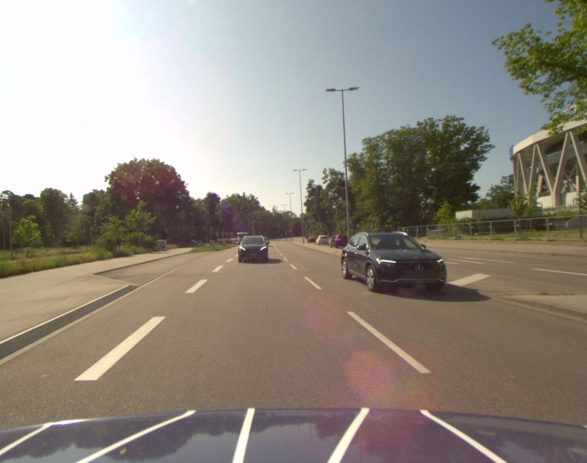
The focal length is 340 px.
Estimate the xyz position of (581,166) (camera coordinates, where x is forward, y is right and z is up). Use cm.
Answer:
(7865, 5854, 1322)

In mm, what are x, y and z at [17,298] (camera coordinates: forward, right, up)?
(8922, -8178, -1966)

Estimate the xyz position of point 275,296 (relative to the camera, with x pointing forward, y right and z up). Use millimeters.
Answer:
(9308, -578, -1812)

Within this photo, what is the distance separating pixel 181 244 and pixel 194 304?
159 ft

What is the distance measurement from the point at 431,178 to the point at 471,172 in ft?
25.0

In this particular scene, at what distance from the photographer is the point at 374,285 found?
11213 millimetres

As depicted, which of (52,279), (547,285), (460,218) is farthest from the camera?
(460,218)

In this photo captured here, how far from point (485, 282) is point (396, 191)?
2552 inches

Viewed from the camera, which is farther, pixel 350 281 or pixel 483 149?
pixel 483 149

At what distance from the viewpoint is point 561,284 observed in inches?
451

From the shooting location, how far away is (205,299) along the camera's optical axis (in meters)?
8.85

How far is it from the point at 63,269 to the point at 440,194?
75.8 metres

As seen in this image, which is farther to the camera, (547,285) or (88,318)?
(547,285)

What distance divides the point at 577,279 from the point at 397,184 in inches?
2483

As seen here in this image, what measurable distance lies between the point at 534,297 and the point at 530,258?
44.8ft

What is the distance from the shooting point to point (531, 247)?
27.0 meters

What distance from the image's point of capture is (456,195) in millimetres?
77093

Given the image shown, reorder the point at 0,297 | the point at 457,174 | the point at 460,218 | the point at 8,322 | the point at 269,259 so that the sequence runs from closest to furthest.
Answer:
the point at 8,322 → the point at 0,297 → the point at 269,259 → the point at 460,218 → the point at 457,174

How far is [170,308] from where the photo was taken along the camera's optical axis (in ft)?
25.5

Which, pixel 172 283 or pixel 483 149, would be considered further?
pixel 483 149

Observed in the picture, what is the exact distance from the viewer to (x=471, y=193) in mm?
72761

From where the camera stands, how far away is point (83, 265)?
21095mm

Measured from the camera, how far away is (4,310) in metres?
7.18
